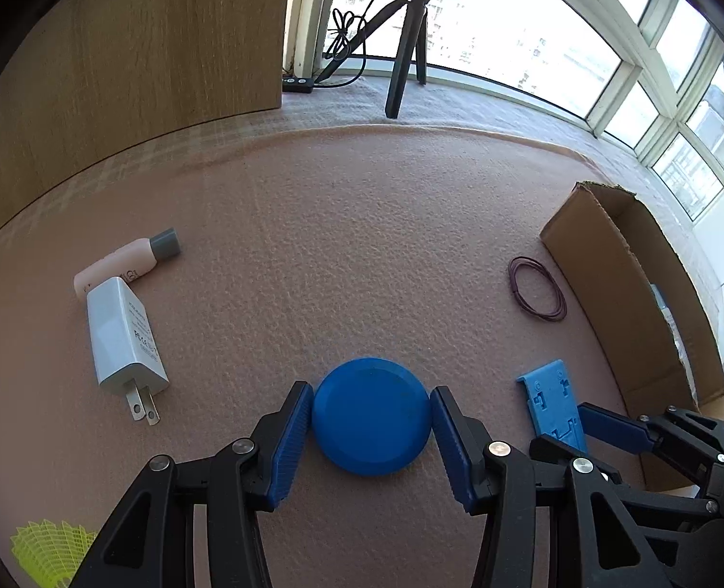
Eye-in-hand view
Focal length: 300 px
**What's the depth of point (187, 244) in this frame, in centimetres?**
15.3

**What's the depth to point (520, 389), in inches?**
5.5

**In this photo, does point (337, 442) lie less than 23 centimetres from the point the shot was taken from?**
Yes.

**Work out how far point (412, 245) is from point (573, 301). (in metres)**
0.135

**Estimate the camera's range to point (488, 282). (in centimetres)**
17.5

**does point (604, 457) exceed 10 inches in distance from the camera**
No.

